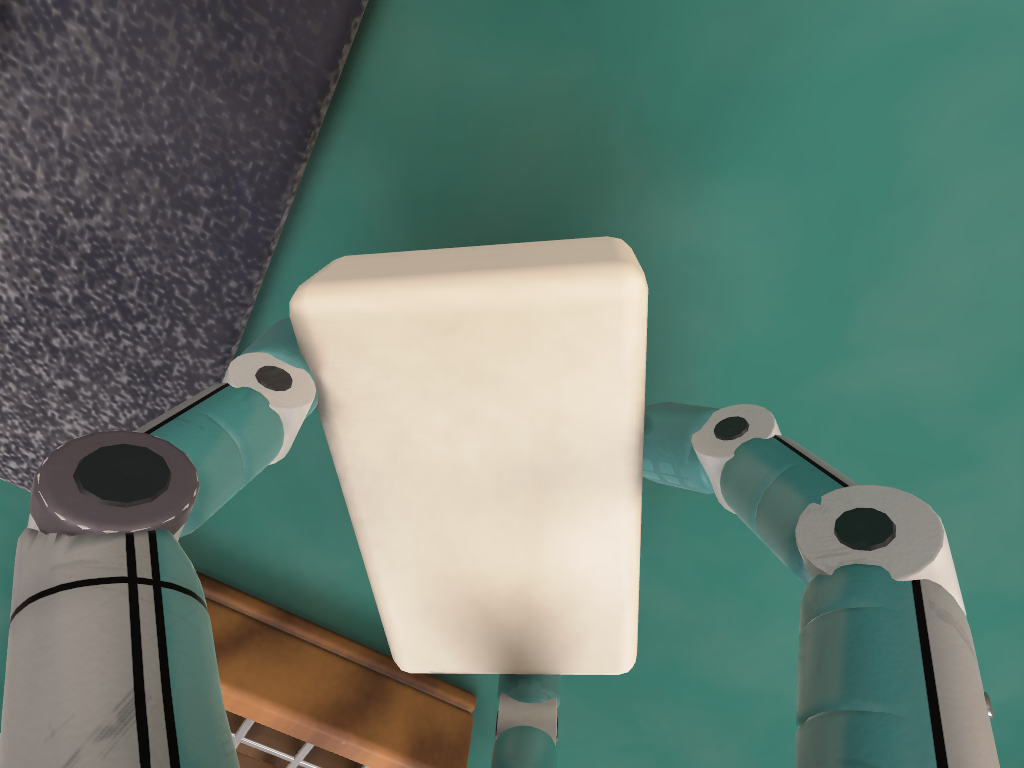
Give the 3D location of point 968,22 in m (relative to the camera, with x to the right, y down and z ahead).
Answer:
(0.092, -0.073, 0.108)

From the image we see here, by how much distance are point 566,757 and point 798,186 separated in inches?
10.07

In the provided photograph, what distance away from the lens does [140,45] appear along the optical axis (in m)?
0.12

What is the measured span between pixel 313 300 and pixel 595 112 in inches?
3.08

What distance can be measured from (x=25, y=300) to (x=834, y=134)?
8.31 inches

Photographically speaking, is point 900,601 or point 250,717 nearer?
point 900,601

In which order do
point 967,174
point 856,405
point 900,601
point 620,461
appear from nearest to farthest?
point 900,601, point 620,461, point 967,174, point 856,405

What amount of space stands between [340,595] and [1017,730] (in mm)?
273

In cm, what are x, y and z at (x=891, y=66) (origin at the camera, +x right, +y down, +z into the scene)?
(8.0, -6.7, 11.3)

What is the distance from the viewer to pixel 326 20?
11.0 cm

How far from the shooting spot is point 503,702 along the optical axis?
0.415ft

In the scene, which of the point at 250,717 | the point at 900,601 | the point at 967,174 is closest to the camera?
the point at 900,601

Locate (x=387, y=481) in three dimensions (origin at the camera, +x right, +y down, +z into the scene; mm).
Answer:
(-24, 19, 102)

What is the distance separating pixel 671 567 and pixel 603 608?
0.08 metres

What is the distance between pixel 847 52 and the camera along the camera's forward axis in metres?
0.11

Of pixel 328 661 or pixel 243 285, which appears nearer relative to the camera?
pixel 243 285

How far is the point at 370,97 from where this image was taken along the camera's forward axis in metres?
0.12

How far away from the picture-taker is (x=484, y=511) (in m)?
0.10

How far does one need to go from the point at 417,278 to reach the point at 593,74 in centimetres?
6.9

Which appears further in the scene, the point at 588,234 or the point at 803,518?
the point at 588,234

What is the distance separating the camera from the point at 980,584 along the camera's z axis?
178mm

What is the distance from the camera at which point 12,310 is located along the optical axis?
15.0 centimetres

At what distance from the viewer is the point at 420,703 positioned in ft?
0.70
